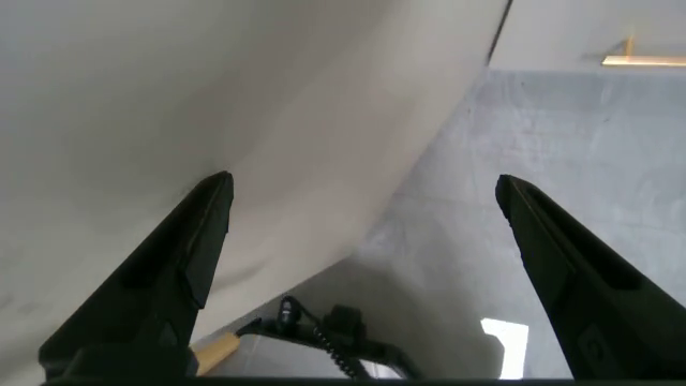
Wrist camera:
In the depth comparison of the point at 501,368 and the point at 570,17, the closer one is the point at 570,17.
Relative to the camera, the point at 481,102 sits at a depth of 0.672m.
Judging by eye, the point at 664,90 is 0.596m from the camera.
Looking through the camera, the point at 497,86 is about 0.667m away.
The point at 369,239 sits 0.715m from the camera.
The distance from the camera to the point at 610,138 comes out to 0.610m.
